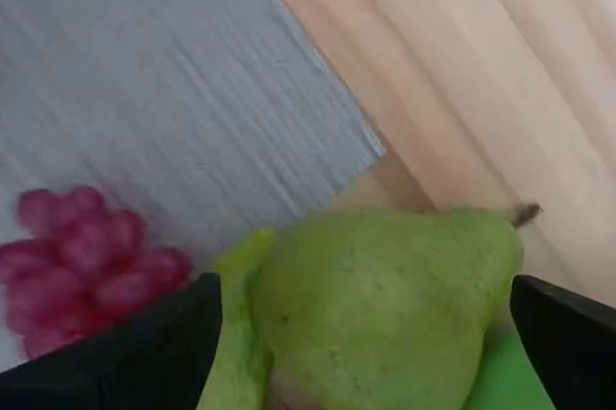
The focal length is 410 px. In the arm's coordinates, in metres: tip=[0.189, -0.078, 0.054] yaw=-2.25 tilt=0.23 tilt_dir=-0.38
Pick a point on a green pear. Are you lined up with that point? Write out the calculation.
Green pear: pixel (382, 311)
Spot straight below the gripper: (374, 278)
Error right in the picture ≈ 0.003 m
Error up in the picture ≈ -0.010 m
Picture right, in the arm's axes = (cos(yaw), sin(yaw)) = (cos(-2.25), sin(-2.25)) = (-0.628, -0.778)
Picture up, in the arm's axes = (-sin(yaw), cos(yaw)) = (0.778, -0.628)
Move = error right · picture right + error up · picture up = 0.003 · (-0.628, -0.778) + (-0.010) · (0.778, -0.628) = (-0.010, 0.004) m
Target = tip + move = (0.189, -0.078) + (-0.010, 0.004) = (0.179, -0.074) m
Length of the move = √((-0.010)² + 0.004²) = 0.011 m
Lined up (within 0.02 m)? 0.011 < 0.02, so yes
